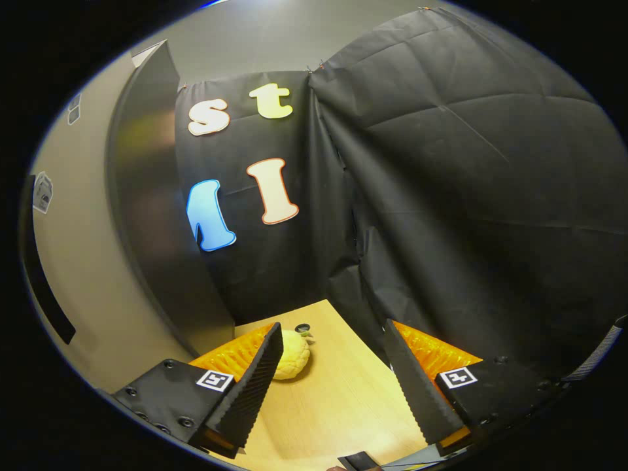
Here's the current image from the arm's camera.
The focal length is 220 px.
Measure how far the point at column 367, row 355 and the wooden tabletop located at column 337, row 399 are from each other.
Roughly 6.6 inches
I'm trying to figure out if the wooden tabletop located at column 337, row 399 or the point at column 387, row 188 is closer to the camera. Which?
The wooden tabletop located at column 337, row 399
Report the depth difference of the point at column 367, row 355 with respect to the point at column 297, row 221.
Roughly -18.0 inches
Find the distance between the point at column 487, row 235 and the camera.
Roughly 15.9 inches
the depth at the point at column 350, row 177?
Roughly 35.1 inches
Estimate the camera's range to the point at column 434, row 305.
Roughly 23.5 inches
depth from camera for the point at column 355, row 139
Roughly 29.7 inches
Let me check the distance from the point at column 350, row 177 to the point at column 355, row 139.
Roughly 7.9 inches
